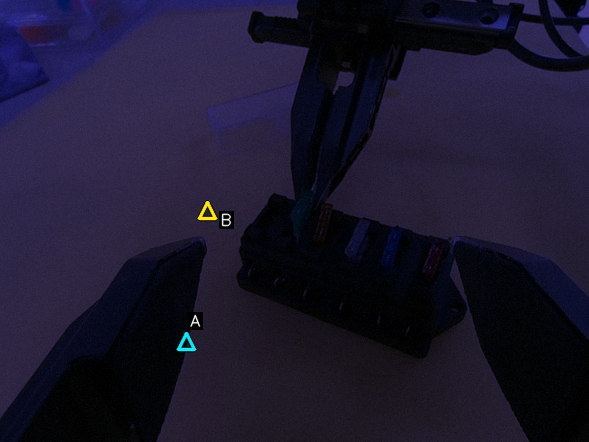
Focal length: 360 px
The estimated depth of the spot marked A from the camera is nine centimetres.
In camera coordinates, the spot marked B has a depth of twenty-three centimetres.
